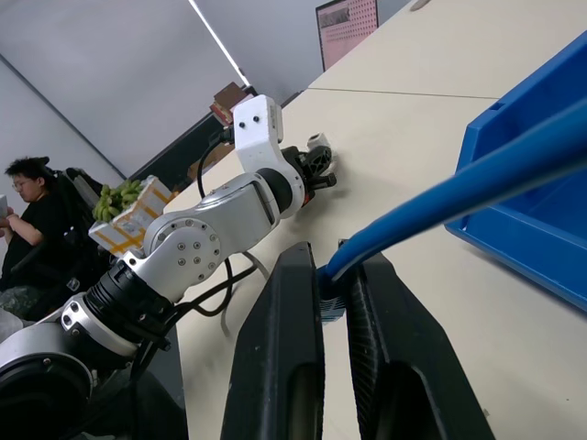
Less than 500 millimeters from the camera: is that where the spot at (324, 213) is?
yes
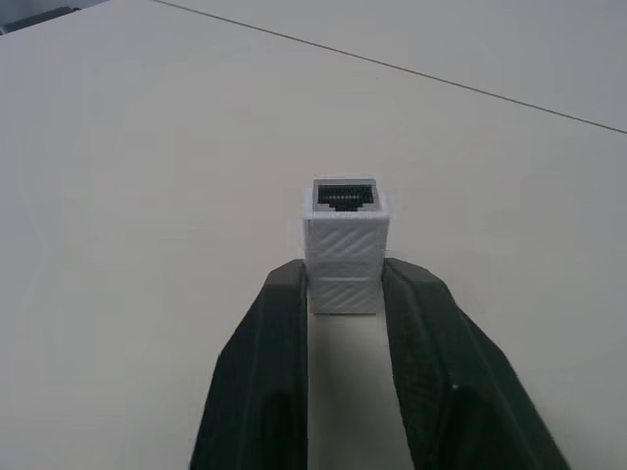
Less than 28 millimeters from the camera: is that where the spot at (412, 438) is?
no
